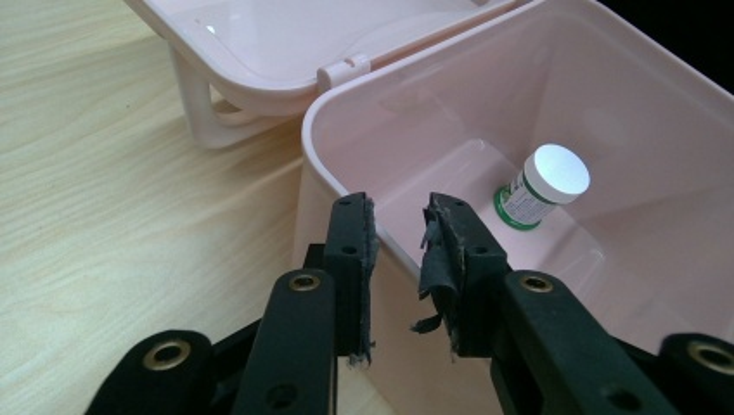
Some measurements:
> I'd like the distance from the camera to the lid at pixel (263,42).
about 7.6 in
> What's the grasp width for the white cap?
about 1.5 in
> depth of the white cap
about 9.5 in
